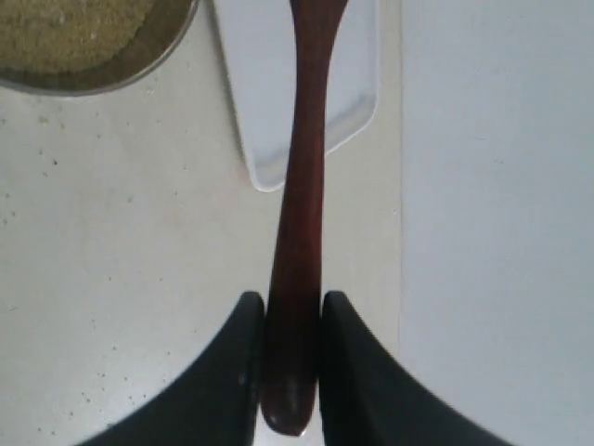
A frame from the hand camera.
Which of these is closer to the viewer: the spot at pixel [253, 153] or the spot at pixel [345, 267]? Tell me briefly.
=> The nearer one is the spot at pixel [253, 153].
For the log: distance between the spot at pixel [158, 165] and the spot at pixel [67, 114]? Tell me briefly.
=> 7.1 centimetres
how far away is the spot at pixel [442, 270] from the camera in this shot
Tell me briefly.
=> Close to 66.7 centimetres.
